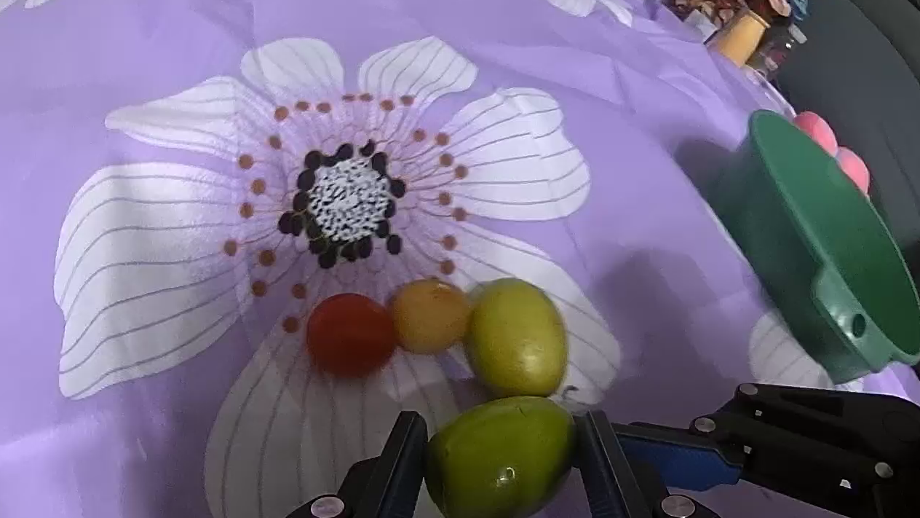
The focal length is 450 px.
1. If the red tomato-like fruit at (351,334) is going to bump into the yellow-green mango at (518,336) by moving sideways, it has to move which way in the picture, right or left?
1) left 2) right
2)
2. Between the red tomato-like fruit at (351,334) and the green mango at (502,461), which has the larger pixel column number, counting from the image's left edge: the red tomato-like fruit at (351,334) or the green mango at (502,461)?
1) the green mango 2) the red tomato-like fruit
1)
